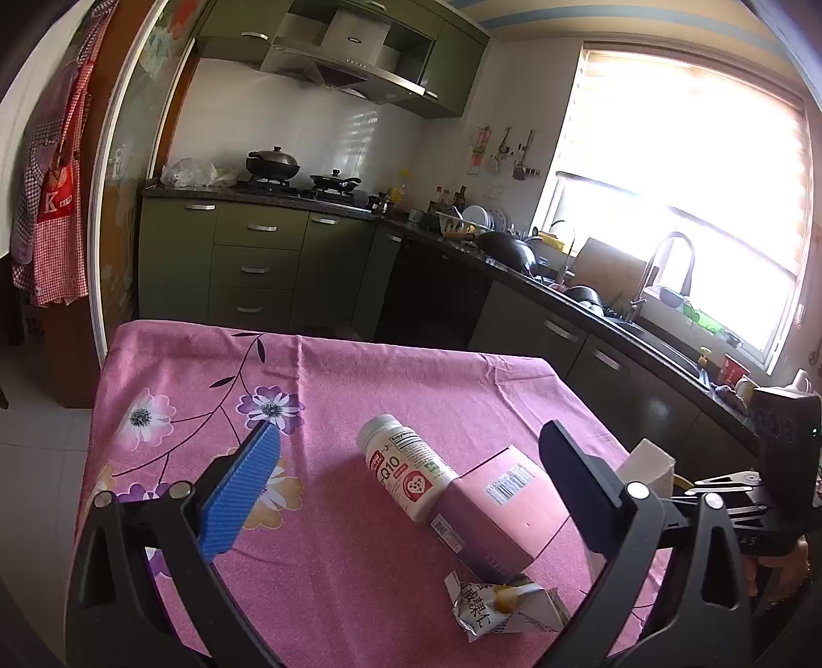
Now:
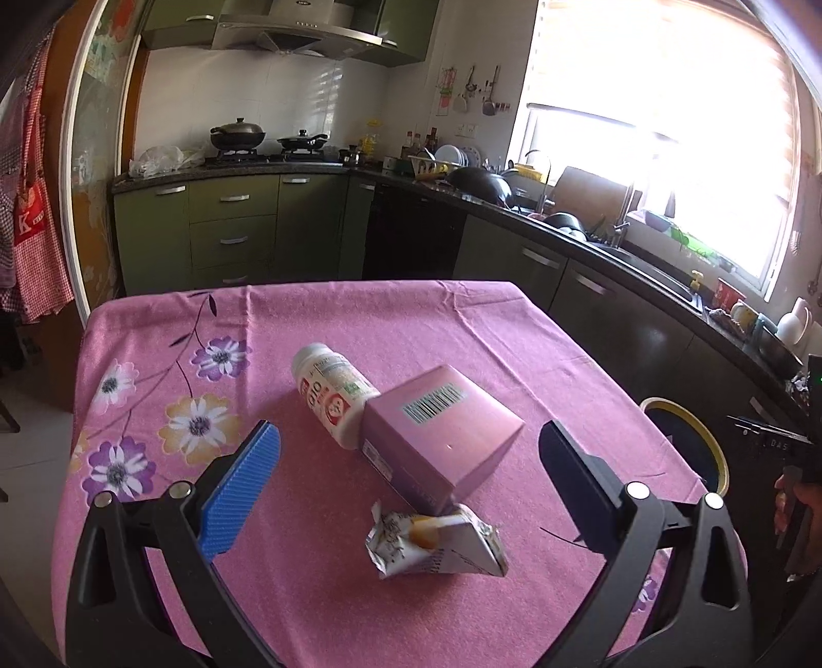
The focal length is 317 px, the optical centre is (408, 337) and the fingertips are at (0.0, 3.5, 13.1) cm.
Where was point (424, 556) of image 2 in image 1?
[502, 620]
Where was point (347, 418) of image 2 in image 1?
[428, 496]
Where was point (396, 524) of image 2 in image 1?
[475, 593]
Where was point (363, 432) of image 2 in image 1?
[438, 508]
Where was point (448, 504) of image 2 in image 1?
[517, 574]
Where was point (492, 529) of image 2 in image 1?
[555, 593]
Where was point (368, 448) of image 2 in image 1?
[438, 523]
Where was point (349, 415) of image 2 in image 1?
[431, 493]
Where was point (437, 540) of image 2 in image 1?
[515, 606]
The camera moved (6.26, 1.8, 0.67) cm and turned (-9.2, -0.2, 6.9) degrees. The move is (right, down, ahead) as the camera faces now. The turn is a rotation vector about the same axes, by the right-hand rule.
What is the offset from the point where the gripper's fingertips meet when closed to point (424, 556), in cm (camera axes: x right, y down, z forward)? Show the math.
Same point in image 1: (502, 620)
Lens distortion: too large to triangulate
Depth ≈ 13.3 cm
Right of the camera ≈ 0.8 cm
Down from the camera ≈ 11.2 cm
Offset = (right, down, depth) - fingertips = (0.8, 11.2, 13.3) - (0.0, 3.5, 13.1) = (0.8, 7.7, 0.2) cm
Between the fingers? no
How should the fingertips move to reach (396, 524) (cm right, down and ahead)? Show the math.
Same point in image 1: (475, 593)
Lens distortion: too large to triangulate
Depth ≈ 14.9 cm
Right of the camera ≈ -0.6 cm
Down from the camera ≈ 10.1 cm
Offset = (right, down, depth) - fingertips = (-0.6, 10.1, 14.9) - (0.0, 3.5, 13.1) = (-0.6, 6.6, 1.8) cm
Between the fingers? no
